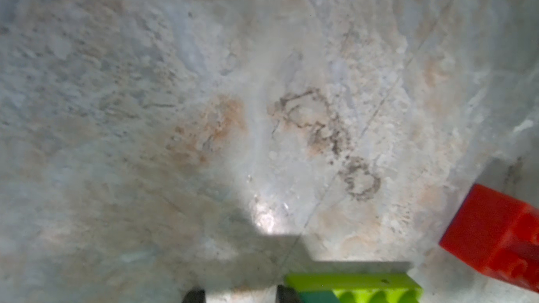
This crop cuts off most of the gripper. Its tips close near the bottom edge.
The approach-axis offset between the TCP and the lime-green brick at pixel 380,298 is 0.007 meters.
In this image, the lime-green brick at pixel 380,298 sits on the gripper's right.
